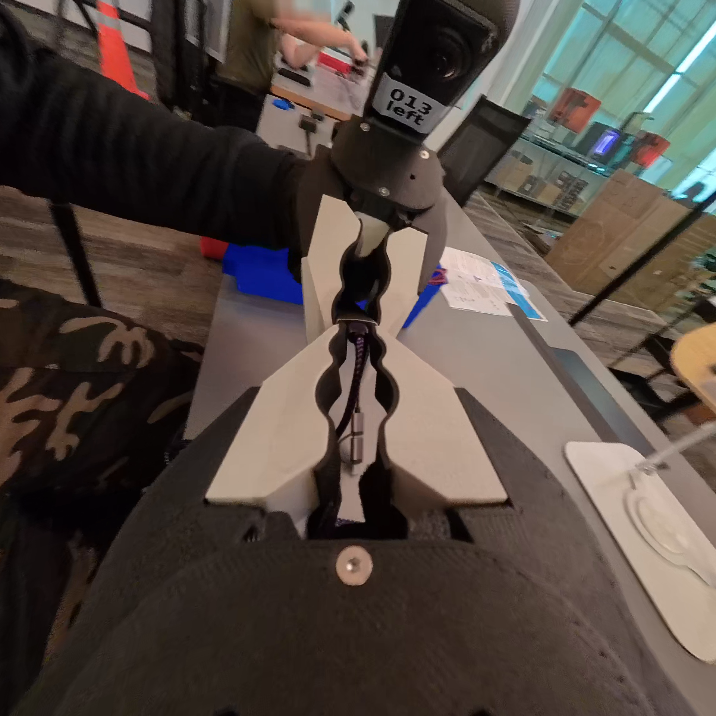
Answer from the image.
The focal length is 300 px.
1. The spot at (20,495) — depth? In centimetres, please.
25.5 centimetres
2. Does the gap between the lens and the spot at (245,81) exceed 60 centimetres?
yes
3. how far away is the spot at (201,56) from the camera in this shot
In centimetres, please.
130.7 centimetres
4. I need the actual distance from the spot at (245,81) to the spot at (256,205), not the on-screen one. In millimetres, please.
1957 millimetres
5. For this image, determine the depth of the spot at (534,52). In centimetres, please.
382.6 centimetres
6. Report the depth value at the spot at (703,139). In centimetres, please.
416.9 centimetres
